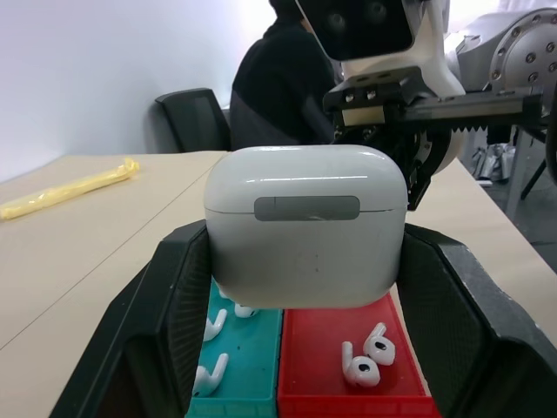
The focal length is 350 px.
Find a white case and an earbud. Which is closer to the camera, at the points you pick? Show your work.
White case: at (306, 219), depth ≈ 8.4 cm
Earbud: at (360, 370), depth ≈ 20.4 cm
Comparison: 8.4 < 20.4
Closer: white case
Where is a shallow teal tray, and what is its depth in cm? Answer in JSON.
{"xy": [240, 401], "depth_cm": 17.7}
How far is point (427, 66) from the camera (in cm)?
15.6
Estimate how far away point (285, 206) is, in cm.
8.4
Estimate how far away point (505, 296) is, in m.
0.06
